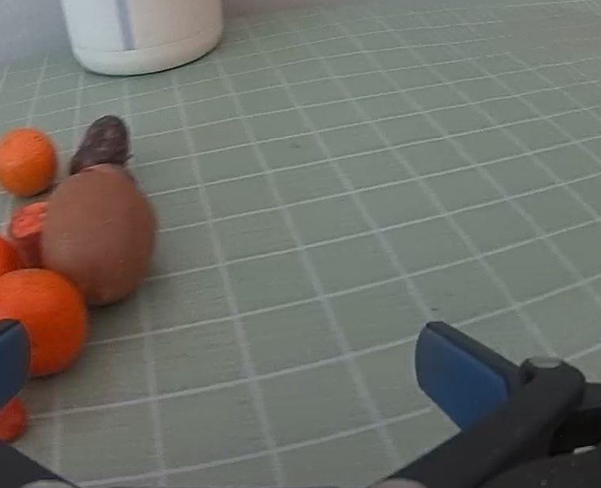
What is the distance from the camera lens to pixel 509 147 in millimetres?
332

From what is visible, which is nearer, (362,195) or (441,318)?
(441,318)

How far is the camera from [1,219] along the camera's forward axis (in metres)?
0.30

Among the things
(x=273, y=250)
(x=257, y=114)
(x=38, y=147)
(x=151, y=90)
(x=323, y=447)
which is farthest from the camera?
(x=151, y=90)

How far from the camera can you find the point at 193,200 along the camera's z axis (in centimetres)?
30.7

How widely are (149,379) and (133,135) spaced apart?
7.80 inches

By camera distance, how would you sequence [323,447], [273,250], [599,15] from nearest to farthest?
[323,447] < [273,250] < [599,15]

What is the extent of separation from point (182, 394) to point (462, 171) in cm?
19.3

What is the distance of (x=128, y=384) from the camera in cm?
21.5

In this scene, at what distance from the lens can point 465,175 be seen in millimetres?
312

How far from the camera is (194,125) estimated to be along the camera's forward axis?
0.37 metres

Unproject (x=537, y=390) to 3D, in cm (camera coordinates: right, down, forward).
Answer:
(3.6, 2.2, 8.3)

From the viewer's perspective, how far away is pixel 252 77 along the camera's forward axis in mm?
420

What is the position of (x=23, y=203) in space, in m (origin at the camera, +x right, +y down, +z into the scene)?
(-0.158, -0.021, 0.313)

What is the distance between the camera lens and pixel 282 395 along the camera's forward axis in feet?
0.69

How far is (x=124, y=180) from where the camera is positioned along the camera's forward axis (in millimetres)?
251

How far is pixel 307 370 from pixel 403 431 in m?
0.04

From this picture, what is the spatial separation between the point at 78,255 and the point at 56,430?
6.9 centimetres

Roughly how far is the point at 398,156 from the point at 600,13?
1.186 ft

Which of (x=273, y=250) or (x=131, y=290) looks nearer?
(x=131, y=290)

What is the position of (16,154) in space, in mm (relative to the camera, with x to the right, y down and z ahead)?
(-155, -47, 296)

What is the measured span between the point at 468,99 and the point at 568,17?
229 mm

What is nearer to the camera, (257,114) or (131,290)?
(131,290)
